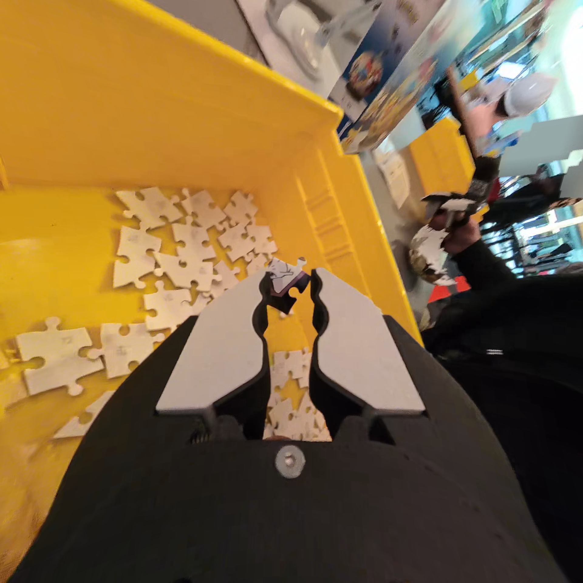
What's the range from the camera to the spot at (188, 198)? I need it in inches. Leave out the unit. 7.3
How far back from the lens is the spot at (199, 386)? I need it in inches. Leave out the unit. 2.7
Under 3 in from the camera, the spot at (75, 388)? Nope.
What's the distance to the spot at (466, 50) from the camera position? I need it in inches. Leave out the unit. 149.0
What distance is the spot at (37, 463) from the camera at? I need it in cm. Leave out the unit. 10.8
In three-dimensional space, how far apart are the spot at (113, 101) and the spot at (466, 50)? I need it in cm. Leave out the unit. 588.1
